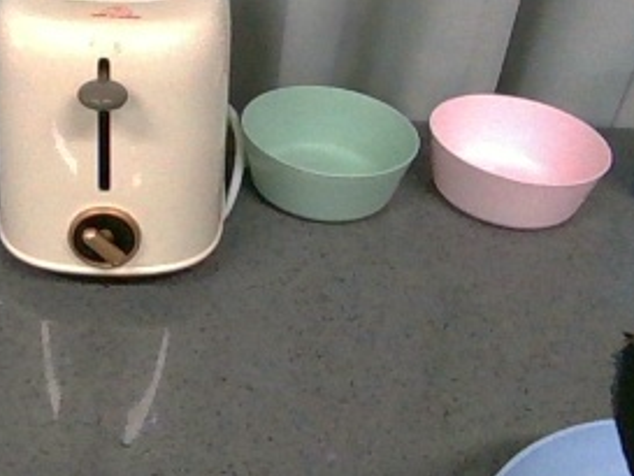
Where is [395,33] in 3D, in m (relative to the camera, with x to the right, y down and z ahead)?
(0.060, -0.159, 0.730)

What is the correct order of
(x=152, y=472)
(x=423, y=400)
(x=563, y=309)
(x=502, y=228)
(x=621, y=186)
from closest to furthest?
1. (x=152, y=472)
2. (x=423, y=400)
3. (x=563, y=309)
4. (x=502, y=228)
5. (x=621, y=186)

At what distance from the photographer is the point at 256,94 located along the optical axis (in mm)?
737

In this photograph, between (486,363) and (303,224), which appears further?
(303,224)

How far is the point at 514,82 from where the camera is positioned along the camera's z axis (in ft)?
2.535

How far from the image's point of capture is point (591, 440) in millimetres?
445

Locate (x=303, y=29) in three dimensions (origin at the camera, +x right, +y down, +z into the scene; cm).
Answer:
(-1.0, -15.7, 69.4)

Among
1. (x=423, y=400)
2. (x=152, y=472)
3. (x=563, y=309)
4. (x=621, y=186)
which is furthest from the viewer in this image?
(x=621, y=186)

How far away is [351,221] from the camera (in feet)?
2.060

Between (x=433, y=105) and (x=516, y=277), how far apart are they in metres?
0.192

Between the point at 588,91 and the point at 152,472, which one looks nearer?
the point at 152,472

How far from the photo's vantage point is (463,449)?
47.9cm

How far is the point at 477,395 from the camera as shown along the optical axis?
51.2cm

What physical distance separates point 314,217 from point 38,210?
0.644ft

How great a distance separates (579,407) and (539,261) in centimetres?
12.8

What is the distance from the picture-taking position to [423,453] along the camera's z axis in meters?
0.472

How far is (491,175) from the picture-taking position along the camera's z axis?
622 mm

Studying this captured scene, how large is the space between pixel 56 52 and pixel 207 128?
93 millimetres

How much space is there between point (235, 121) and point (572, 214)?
23.8 cm

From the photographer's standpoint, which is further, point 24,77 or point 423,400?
point 423,400

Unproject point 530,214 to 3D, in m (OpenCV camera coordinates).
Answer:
(0.136, -0.016, 0.637)

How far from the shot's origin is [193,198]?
51.2 centimetres

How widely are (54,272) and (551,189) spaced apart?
31.5 cm
